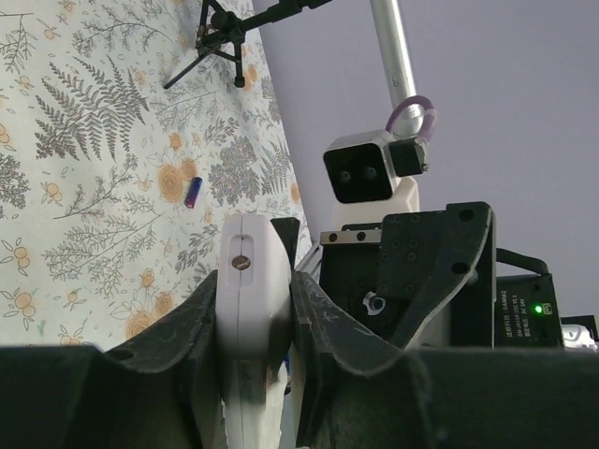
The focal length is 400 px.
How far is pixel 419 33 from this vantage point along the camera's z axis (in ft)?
2.24

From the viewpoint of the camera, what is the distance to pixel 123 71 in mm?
414

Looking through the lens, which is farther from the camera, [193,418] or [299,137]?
[299,137]

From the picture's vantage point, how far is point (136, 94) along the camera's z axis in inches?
16.84

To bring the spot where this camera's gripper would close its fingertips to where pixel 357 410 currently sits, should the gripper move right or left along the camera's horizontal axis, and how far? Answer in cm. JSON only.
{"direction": "right", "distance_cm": 2.1}

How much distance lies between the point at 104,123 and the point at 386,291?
1.041 ft

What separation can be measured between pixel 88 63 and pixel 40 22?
0.166 ft

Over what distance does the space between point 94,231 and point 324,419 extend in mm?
348

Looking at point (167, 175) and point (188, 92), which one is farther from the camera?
point (188, 92)

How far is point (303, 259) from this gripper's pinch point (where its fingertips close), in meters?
0.65

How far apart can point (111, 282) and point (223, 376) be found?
0.31 meters

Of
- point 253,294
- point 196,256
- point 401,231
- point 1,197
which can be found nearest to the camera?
point 253,294

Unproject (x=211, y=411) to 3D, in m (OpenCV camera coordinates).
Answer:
(-0.020, 0.043, 0.090)

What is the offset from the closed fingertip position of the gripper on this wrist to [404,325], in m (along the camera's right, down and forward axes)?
(0.056, 0.021, 0.017)

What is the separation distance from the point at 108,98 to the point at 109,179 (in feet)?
0.27

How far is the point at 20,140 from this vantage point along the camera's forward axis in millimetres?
302

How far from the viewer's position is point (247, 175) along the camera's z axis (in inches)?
25.03

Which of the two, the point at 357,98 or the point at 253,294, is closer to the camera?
the point at 253,294

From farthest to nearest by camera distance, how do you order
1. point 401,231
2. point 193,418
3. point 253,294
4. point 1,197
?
point 1,197, point 401,231, point 253,294, point 193,418

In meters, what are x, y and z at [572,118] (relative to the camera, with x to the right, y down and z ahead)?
(0.423, -0.165, 0.658)

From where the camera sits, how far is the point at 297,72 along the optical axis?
76.6cm

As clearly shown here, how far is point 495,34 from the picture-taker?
65.2 centimetres

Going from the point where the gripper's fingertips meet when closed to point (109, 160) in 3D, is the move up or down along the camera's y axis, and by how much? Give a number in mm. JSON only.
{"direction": "up", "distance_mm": 84}

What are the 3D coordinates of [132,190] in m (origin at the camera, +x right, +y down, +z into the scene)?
(-0.175, -0.036, 0.408)

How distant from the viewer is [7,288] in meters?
0.28

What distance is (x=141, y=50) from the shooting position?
44.5 cm

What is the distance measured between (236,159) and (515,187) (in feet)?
1.58
